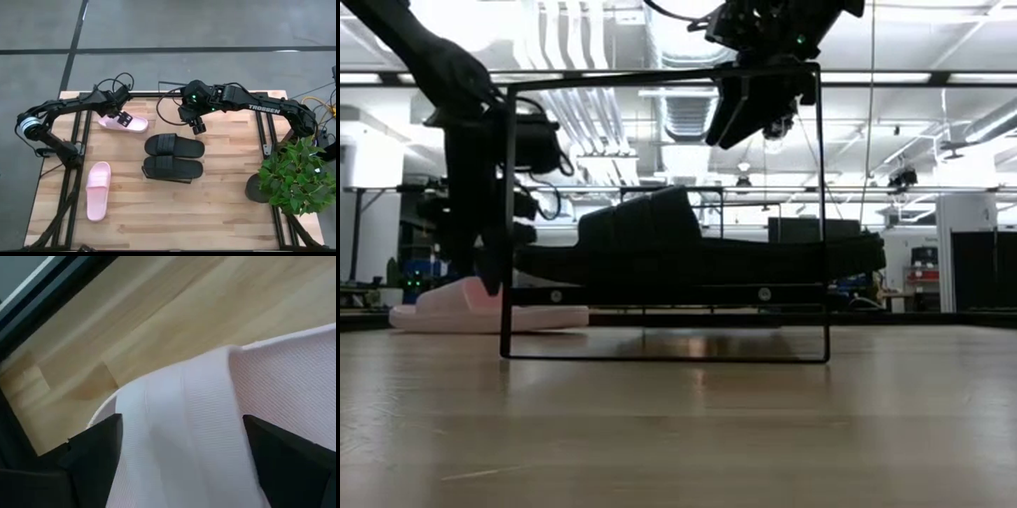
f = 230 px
To aim at the broad ribbed pink strap located at (181, 430), where should the TCP go, across and up or down? Give it in m. Answer: left 0.001 m; down 0.004 m
